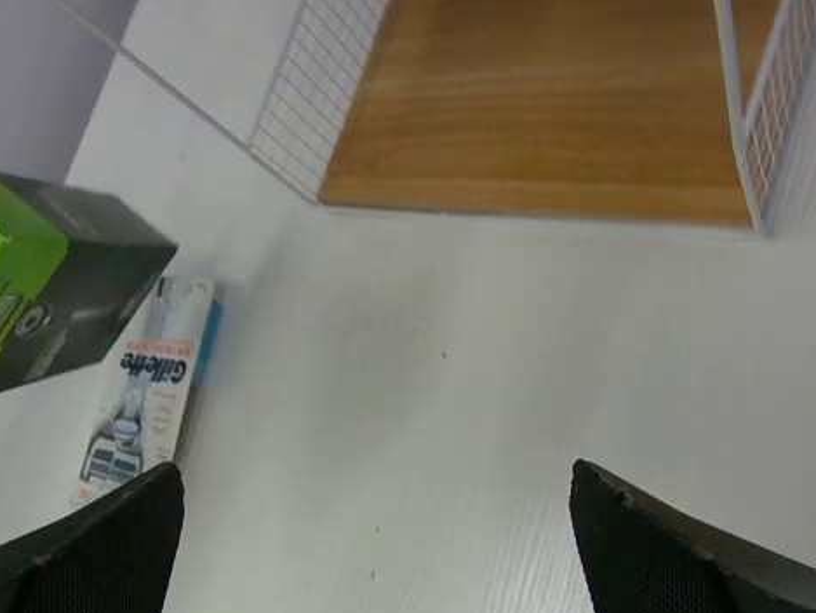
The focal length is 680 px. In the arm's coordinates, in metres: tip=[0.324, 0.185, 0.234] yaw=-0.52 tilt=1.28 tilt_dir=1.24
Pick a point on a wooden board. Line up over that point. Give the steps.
Wooden board: pixel (555, 91)
Where the gripper would land: (625, 569)
Error right in the picture ≈ 0.002 m
Error up in the picture ≈ 0.276 m
Picture right, in the arm's axes = (cos(yaw), sin(yaw)) = (cos(-0.52), sin(-0.52)) = (0.868, -0.497)
Picture up, in the arm's axes = (-sin(yaw), cos(yaw)) = (0.497, 0.868)
Move = error right × picture right + error up × picture up = 0.002 × (0.868, -0.497) + 0.276 × (0.497, 0.868) = (0.139, 0.239) m
Goal = tip + move = (0.324, 0.185) + (0.139, 0.239) = (0.463, 0.424) m
Distance to move = √(0.139² + 0.239²) = 0.276 m
Lined up before the move (within 0.02 m)? 0.276 ≥ 0.02, so no
